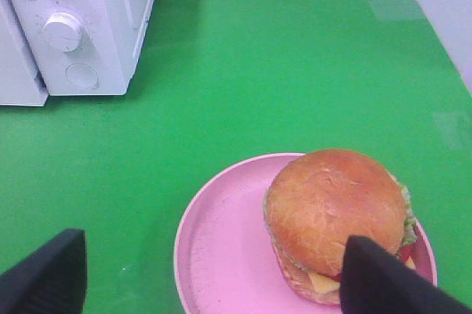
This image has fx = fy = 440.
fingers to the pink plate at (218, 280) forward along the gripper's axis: 20.4cm
